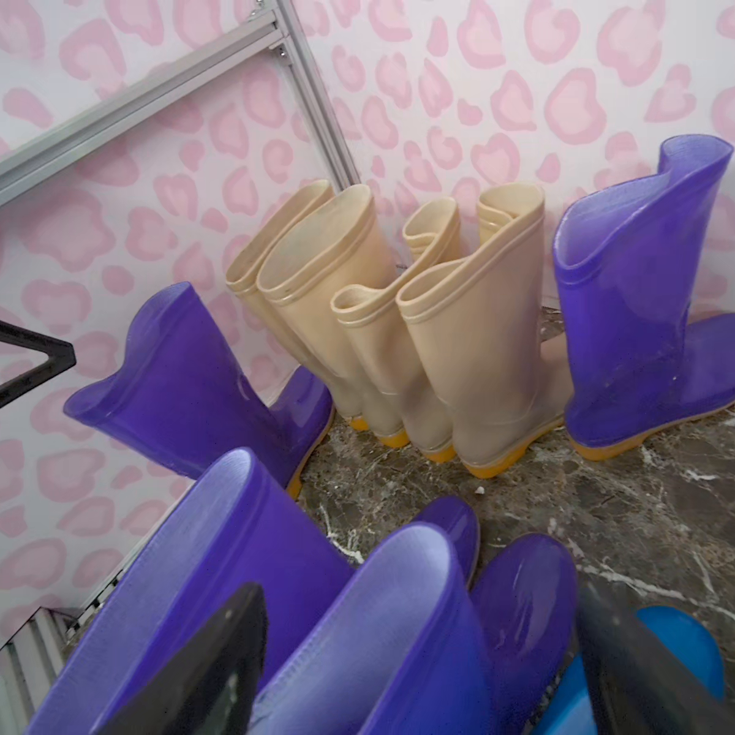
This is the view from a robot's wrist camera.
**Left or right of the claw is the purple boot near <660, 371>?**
right

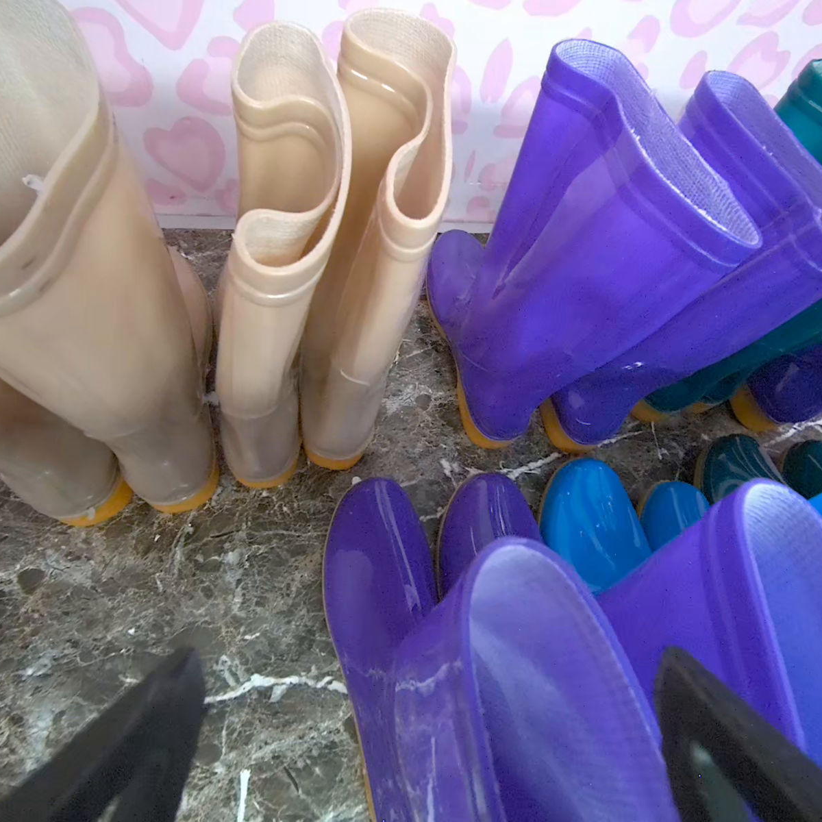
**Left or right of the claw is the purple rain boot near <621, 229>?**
right

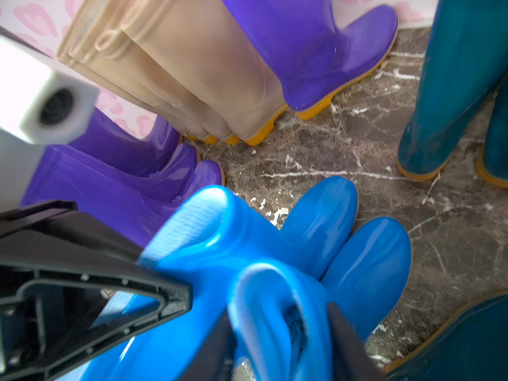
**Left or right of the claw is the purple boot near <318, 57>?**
right

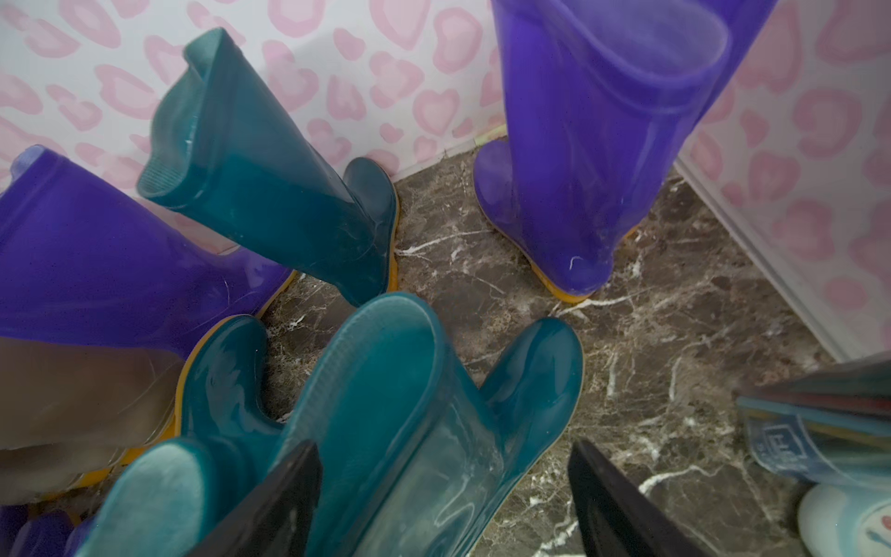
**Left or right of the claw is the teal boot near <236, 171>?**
left

